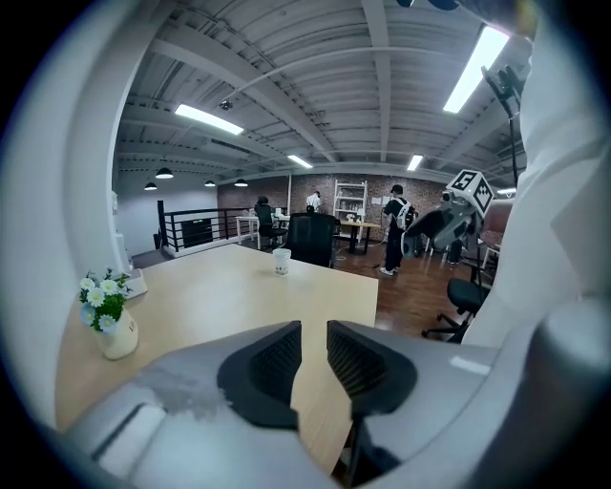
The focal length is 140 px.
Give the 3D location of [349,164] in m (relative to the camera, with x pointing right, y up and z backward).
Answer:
(1.367, 2.774, -4.326)

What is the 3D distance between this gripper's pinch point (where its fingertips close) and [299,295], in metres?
0.354

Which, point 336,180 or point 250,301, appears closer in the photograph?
point 250,301

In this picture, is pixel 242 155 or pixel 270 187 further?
pixel 270 187

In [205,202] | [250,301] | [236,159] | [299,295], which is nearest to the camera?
[250,301]

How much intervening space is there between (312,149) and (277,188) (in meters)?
2.172

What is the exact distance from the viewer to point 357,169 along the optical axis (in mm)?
4289

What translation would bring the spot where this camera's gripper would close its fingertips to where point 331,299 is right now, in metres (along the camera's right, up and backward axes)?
(0.064, -0.111, -0.328)

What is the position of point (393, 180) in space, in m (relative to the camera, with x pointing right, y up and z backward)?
(2.702, 2.160, -3.957)

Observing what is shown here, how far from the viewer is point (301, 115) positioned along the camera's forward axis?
2.143 meters

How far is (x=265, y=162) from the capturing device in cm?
484.8

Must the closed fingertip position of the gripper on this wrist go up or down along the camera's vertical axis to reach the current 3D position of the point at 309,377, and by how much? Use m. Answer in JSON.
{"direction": "down", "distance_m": 0.171}

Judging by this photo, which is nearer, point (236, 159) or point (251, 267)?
point (251, 267)

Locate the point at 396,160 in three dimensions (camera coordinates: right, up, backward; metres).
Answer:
(2.718, 2.695, -3.664)

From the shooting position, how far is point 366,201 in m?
4.268

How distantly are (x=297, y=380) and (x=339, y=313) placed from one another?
21.1cm

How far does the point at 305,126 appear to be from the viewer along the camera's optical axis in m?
2.367

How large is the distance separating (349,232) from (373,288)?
14.203ft

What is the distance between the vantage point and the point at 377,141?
2923mm

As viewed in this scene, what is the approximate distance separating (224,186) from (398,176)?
7023mm

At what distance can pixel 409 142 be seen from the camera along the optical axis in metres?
2.564

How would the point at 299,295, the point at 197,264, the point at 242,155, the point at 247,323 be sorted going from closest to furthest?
1. the point at 247,323
2. the point at 299,295
3. the point at 197,264
4. the point at 242,155

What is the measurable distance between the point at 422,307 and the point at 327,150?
4.113m

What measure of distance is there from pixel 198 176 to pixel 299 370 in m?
7.035

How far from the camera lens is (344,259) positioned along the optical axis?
2.953 metres

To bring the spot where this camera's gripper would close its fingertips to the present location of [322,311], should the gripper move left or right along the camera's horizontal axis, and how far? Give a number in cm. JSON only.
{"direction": "right", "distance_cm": 2.9}

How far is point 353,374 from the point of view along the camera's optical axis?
77mm
